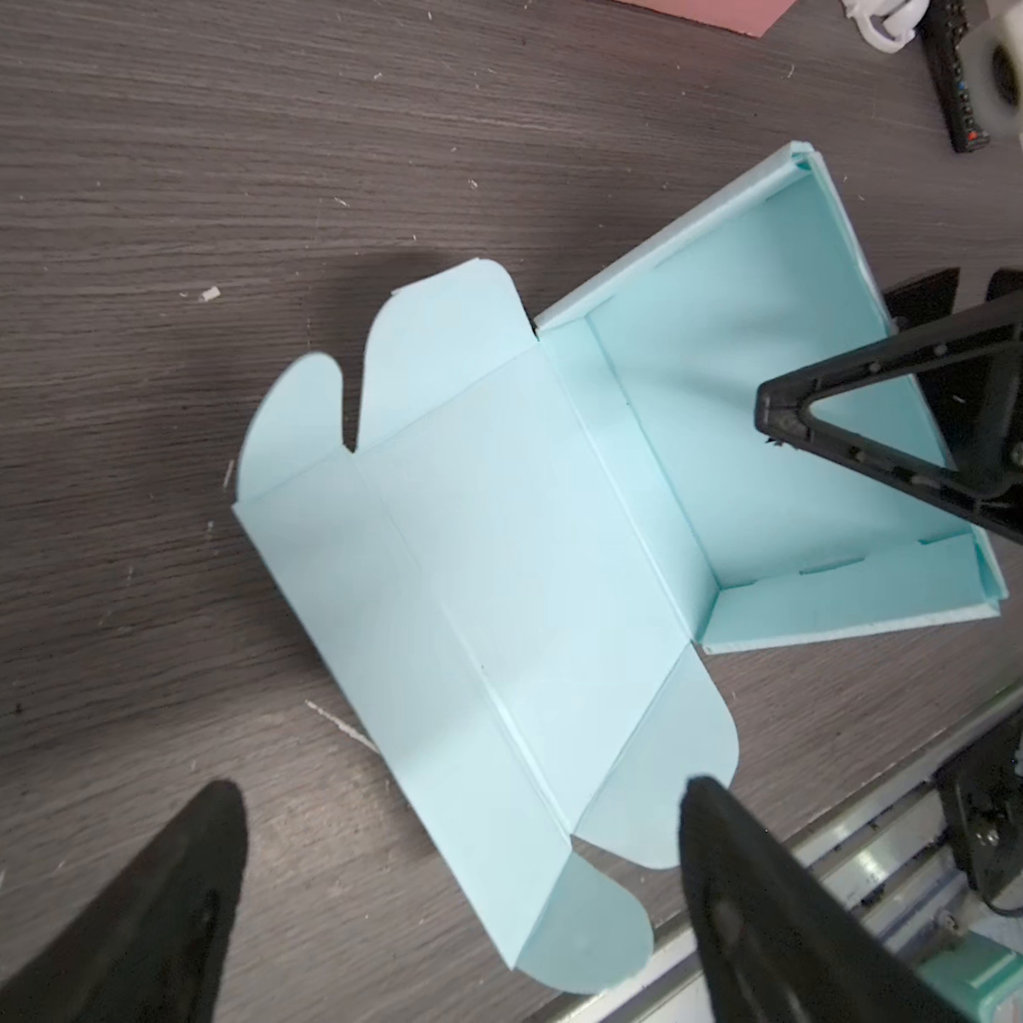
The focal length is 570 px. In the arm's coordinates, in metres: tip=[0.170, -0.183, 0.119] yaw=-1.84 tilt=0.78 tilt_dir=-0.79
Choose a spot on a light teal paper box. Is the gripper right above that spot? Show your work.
Light teal paper box: pixel (563, 520)
Where the gripper would land: (309, 714)
Offset right in the image ≈ 0.095 m
Offset up in the image ≈ 0.065 m
Image right, in the arm's axes = (cos(yaw), sin(yaw)) = (cos(-1.84), sin(-1.84)) = (-0.266, -0.964)
Image up, in the arm's axes = (-sin(yaw), cos(yaw)) = (0.964, -0.266)
Move = offset right · image right + offset up · image up = 0.095 · (-0.266, -0.964) + 0.065 · (0.964, -0.266) = (0.037, -0.109) m
Goal = tip + move = (0.170, -0.183) + (0.037, -0.109) = (0.207, -0.292) m
Length of the move = √(0.037² + (-0.109)²) = 0.115 m
Lined up (within 0.02 m)? 0.115 ≥ 0.02, so no
